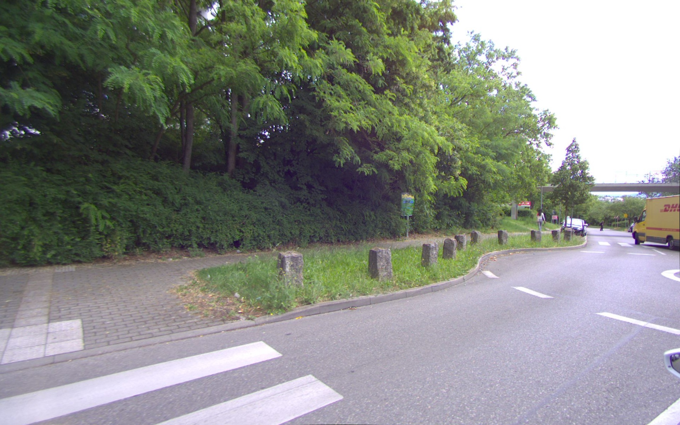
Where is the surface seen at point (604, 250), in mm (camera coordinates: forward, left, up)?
(14694, -11042, -1419)

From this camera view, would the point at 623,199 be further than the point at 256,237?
Yes

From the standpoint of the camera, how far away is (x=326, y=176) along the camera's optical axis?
506 inches

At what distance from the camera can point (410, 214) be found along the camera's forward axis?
1664 cm

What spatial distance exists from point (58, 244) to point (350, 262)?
563cm

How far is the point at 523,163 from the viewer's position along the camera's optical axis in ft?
91.5

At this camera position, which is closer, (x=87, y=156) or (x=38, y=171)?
(x=38, y=171)

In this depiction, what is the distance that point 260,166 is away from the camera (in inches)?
439

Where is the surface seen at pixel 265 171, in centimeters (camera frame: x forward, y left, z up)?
(1126, 250, 136)

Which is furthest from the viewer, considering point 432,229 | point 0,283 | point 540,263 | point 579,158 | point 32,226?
point 579,158

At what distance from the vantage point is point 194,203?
859 centimetres

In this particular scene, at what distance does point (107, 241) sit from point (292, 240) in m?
4.85

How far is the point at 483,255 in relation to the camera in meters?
11.9

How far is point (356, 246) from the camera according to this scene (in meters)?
9.87

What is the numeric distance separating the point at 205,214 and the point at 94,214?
2.27 meters

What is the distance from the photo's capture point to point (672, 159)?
43.4 m

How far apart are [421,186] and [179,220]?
676 cm

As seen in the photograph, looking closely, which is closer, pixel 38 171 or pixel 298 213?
pixel 38 171

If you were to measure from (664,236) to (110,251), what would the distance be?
25.4 metres

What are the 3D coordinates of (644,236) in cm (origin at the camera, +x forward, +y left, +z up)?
(1987, -1721, -114)

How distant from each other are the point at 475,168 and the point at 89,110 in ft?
50.9

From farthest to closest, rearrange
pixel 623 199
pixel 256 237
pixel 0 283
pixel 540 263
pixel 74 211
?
pixel 623 199
pixel 540 263
pixel 256 237
pixel 74 211
pixel 0 283

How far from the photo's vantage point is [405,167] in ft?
37.3
